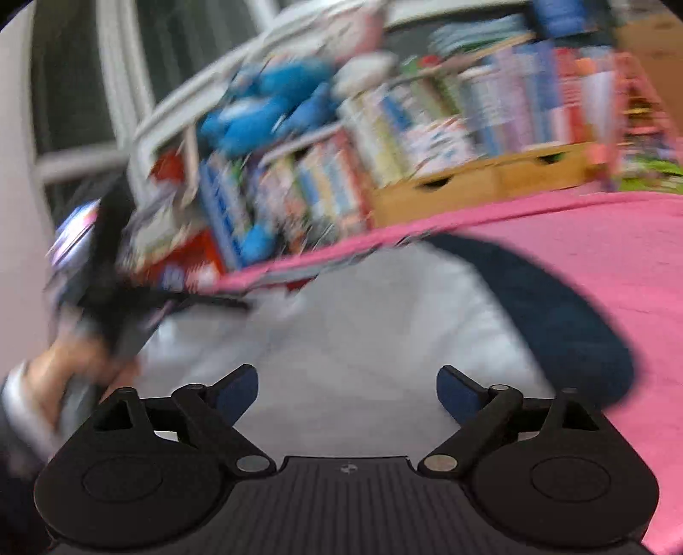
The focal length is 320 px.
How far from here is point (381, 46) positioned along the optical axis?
538 millimetres

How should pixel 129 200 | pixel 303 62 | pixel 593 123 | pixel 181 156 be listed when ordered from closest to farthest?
pixel 593 123 → pixel 303 62 → pixel 181 156 → pixel 129 200

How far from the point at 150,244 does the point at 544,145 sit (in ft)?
2.88

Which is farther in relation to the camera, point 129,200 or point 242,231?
point 129,200

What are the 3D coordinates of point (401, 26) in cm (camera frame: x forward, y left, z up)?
(55.9, -12.6, 64.4)

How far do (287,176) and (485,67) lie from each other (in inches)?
18.23

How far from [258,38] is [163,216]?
0.53m

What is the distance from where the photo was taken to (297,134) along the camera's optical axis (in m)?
0.60

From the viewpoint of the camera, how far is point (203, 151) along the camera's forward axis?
2.045 ft

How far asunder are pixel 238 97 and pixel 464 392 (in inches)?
29.31

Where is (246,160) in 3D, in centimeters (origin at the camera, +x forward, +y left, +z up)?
(61.9, 22.1, 28.8)

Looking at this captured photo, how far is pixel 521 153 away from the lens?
482mm

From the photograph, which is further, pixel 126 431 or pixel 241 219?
pixel 241 219

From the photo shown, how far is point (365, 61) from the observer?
0.54 m

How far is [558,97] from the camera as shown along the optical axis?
1.429ft

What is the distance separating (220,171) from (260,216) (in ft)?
0.45

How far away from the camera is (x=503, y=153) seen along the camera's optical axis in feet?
1.65

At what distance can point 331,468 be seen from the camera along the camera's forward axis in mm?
54

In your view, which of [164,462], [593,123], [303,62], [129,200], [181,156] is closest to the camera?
[164,462]

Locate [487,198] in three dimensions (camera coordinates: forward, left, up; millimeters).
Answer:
(522, -250, 173)

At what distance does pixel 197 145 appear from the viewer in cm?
60.5

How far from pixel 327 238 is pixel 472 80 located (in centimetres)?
43.8

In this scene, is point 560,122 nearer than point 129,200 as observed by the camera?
Yes
